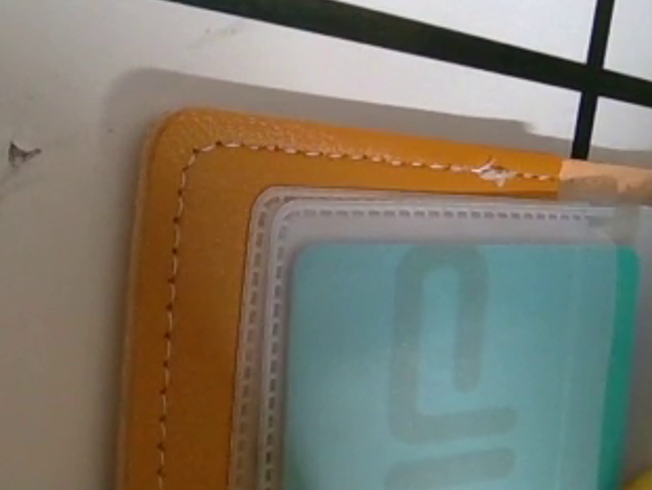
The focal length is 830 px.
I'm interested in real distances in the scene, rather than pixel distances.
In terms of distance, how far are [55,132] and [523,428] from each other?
0.069 meters

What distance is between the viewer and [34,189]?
0.257ft

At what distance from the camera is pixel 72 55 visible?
78 mm

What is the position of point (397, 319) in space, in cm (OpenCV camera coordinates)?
(0.8, 0.9, 9.6)

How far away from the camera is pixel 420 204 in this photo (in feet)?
0.322

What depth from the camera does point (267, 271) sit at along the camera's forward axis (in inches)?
3.46

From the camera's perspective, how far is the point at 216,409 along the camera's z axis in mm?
87

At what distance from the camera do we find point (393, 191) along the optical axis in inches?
3.81

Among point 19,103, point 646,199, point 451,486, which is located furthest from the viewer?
point 646,199

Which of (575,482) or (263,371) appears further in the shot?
(575,482)

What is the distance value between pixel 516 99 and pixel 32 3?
0.064 meters

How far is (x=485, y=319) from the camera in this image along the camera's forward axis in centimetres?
10.3

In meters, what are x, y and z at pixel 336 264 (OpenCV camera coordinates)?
(0.001, 0.002, 0.091)

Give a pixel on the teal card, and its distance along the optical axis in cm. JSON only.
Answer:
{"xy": [453, 407], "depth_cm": 10.2}

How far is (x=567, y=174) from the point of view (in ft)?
0.375

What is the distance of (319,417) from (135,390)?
0.021m

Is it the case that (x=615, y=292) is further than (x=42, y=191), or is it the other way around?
(x=615, y=292)
